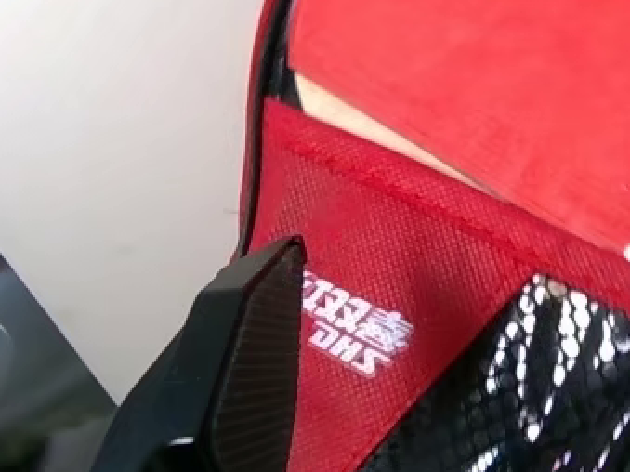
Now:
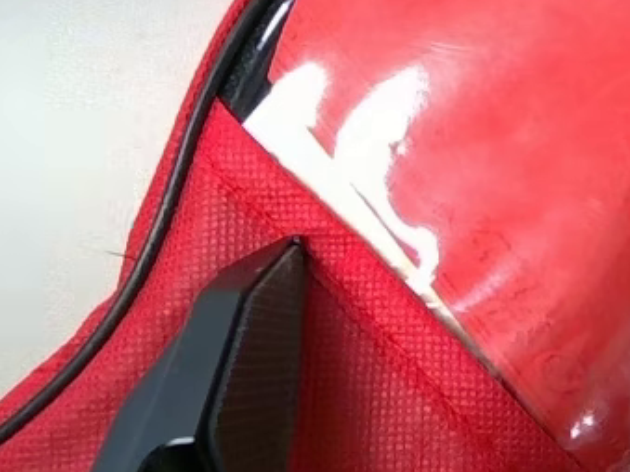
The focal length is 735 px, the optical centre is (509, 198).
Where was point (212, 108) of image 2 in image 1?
[265, 103]
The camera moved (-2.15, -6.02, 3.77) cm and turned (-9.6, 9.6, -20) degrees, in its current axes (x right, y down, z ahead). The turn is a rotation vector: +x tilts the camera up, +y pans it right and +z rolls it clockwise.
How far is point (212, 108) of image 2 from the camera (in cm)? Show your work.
Match in image 1: (265, 103)
Lens distortion: small
Without the rotation = (265, 103) rotated by (9.6, -9.6, 20) degrees = (183, -147)
Disparity in y = -147 − 108 = -255 px
Pixels from centre = -147 − 198 = -345 px
Depth = (focal length × move down − pixels from centre × move ahead) ÷ disparity = (735 × (-6.02) − (-345) × 3.77) ÷ (-255) = (-4424.7 − (-1300.65)) ÷ (-255) = -3124.05 ÷ (-255) = 12.3 cm
